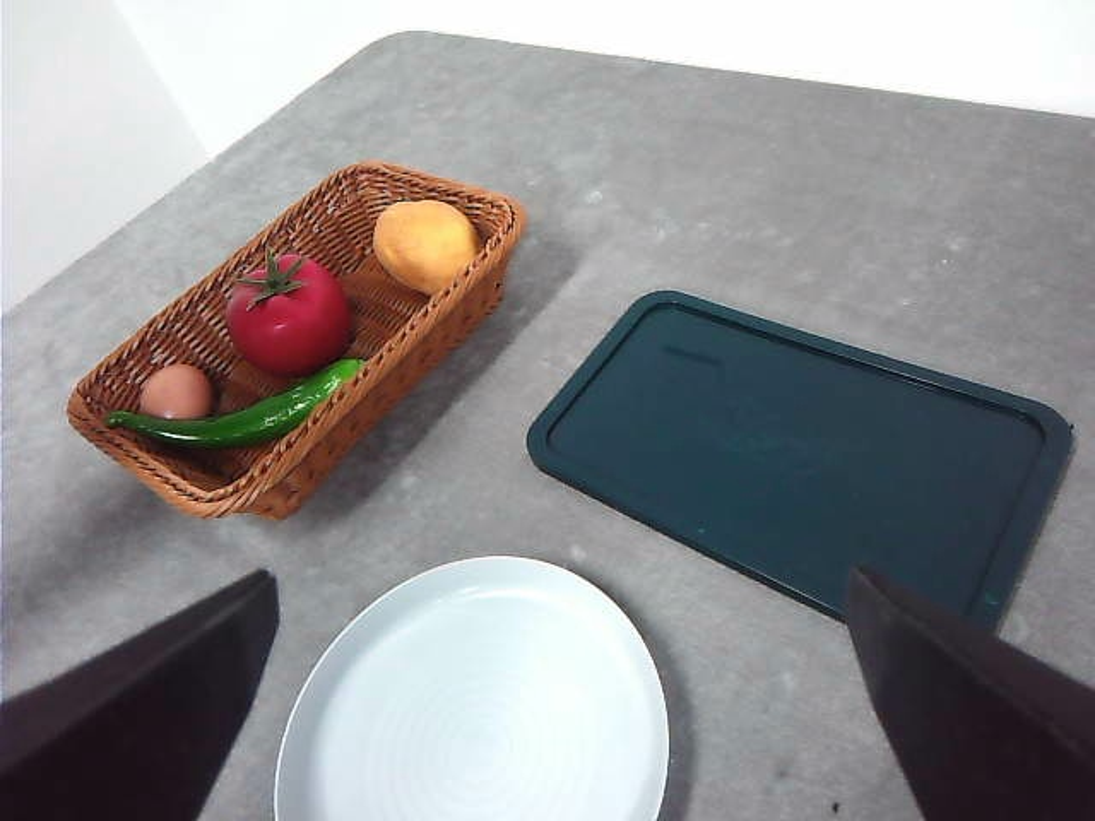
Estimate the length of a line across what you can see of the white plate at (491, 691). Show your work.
True span ≈ 17.9 cm
Opposite edges: (303, 689), (661, 689)
Span in pixels = 661 - 303 = 358 px
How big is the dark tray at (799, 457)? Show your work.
True span ≈ 26.5 cm
Opposite edges: (558, 394), (1031, 538)
Span in pixels = √((1031 - 558)² + (538 - 394)²) = 494 px
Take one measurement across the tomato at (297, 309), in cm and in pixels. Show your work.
True span ≈ 7.9 cm
Opposite edges: (248, 359), (332, 275)
Span in pixels = √((332 - 248)² + (359 - 275)²) = 119 px
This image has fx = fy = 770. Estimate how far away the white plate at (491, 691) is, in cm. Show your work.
Depth = focal length × true span / span in pixels = 770 × 17.9 / 358 = 38.5 cm
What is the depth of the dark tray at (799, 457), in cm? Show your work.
Depth = focal length × true span / span in pixels = 770 × 26.5 / 494 = 41.3 cm
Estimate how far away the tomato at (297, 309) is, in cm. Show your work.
Depth = focal length × true span / span in pixels = 770 × 7.9 / 119 = 51.1 cm
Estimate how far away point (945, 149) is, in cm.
57.1
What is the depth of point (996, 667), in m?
0.088
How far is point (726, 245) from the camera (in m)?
0.556
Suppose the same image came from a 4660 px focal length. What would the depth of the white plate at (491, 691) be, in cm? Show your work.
Depth = focal length × true span / span in pixels = 4660 × 17.9 / 358 = 233.0 cm
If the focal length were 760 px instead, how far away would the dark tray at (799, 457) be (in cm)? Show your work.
Depth = focal length × true span / span in pixels = 760 × 26.5 / 494 = 40.8 cm
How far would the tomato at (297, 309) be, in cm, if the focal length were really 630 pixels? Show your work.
Depth = focal length × true span / span in pixels = 630 × 7.9 / 119 = 41.8 cm
